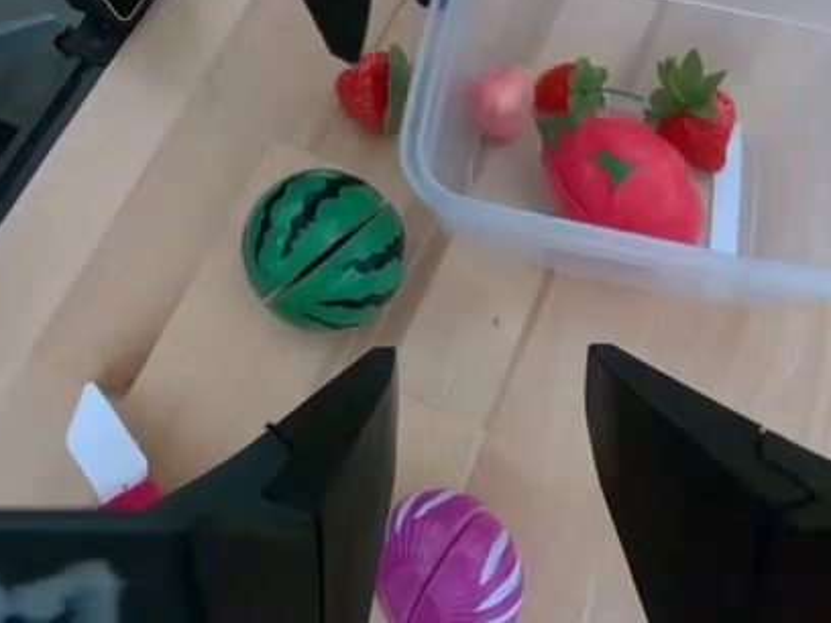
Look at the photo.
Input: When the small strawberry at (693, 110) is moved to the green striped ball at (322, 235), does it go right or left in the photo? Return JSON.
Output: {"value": "left"}
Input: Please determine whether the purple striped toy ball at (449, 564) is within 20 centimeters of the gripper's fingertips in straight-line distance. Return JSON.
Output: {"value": true}
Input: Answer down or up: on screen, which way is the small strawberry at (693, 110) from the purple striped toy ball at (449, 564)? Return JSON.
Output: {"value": "up"}
